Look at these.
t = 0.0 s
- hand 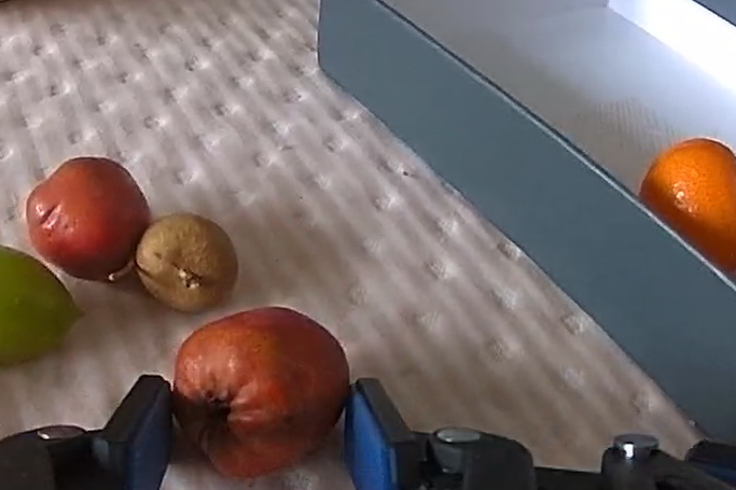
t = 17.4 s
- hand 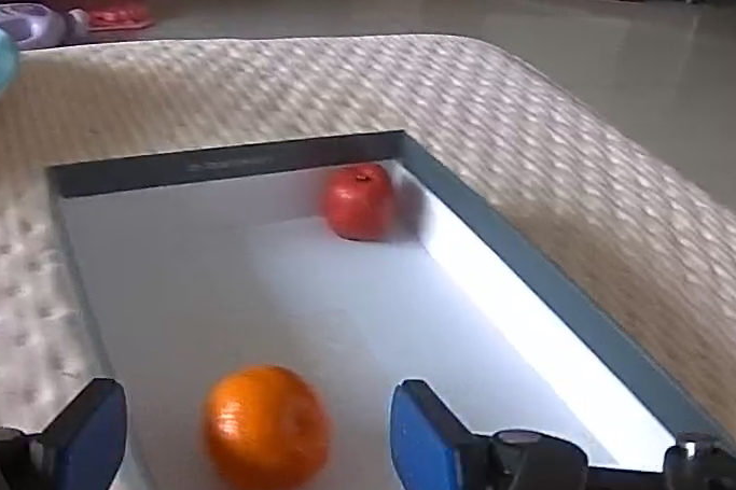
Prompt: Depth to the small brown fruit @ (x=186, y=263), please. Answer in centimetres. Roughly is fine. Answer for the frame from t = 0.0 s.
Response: About 19 cm.

